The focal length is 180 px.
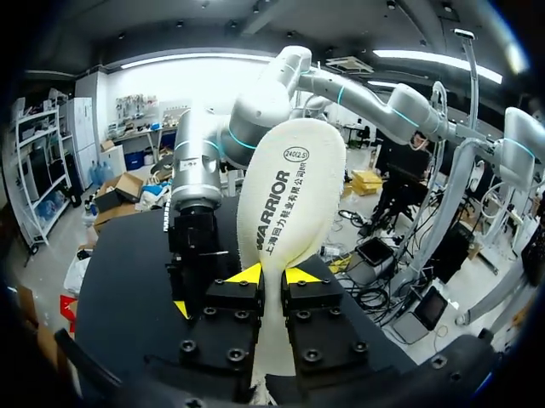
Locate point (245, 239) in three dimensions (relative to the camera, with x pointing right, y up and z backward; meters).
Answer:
(-0.020, -0.027, -0.121)

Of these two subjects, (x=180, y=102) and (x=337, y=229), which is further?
(x=180, y=102)

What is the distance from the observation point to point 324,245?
159.4cm

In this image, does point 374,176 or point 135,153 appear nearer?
point 374,176

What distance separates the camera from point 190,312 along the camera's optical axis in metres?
0.226

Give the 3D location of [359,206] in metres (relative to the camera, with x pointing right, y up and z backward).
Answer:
(1.172, -0.087, -2.274)

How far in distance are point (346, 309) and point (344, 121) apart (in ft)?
20.149

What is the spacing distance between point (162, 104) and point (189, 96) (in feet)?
2.400

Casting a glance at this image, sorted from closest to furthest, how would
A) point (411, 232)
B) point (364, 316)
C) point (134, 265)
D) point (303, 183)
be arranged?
point (303, 183), point (364, 316), point (134, 265), point (411, 232)

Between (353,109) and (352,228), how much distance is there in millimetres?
1627

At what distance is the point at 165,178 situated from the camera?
1.112m

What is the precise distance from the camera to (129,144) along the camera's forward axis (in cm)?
307.9

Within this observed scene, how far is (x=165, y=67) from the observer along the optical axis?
2.881 metres

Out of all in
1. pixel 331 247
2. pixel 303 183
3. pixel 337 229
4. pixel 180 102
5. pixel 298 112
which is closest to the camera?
pixel 303 183

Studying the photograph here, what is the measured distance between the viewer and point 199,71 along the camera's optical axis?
10.915ft

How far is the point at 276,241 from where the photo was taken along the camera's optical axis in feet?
0.353

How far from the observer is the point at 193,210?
27.2cm

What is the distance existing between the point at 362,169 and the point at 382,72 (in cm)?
300.9

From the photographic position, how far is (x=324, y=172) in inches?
4.12

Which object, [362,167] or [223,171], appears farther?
[362,167]

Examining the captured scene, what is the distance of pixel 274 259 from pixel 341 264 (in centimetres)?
142.8

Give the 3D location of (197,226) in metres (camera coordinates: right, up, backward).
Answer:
(-0.120, -0.042, -0.260)

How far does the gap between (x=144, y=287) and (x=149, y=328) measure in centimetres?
11.1
